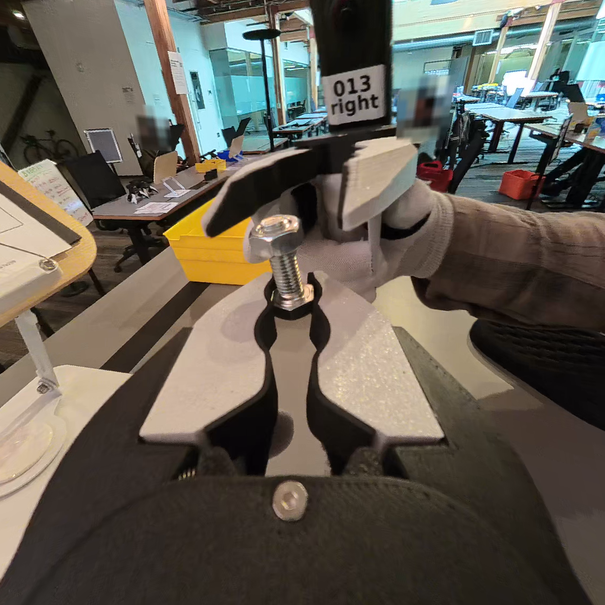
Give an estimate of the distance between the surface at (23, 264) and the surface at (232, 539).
12.8 in.
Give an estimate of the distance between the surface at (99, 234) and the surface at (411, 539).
190.9 in.
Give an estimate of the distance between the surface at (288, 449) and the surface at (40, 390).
11.8 in.
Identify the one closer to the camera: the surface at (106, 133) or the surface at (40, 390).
The surface at (40, 390).
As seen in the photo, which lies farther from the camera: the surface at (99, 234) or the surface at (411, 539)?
The surface at (99, 234).
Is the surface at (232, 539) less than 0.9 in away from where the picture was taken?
No.
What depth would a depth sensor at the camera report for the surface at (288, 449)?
11.3 in.
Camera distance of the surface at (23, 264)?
9.9 in.
